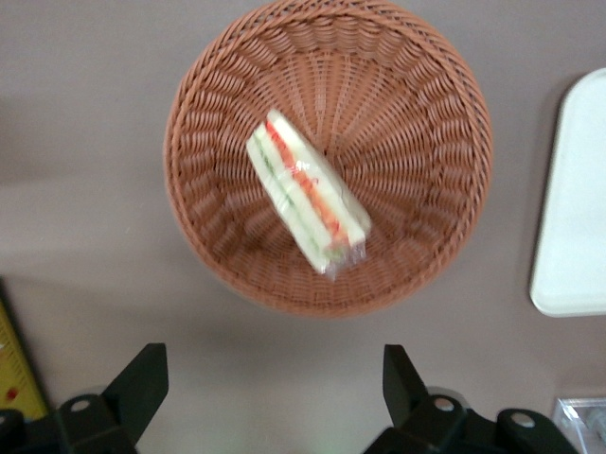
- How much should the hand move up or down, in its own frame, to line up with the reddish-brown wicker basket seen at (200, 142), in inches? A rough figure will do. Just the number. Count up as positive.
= +4
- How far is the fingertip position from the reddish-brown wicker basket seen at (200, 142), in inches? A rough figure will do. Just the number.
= 10
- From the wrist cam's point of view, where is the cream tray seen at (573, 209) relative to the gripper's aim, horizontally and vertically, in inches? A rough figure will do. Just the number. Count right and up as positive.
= +12, +1
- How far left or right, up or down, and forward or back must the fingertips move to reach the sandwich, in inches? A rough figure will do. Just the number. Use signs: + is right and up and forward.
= +1, +2, +5
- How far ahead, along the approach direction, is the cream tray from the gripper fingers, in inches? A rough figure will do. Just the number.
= 9
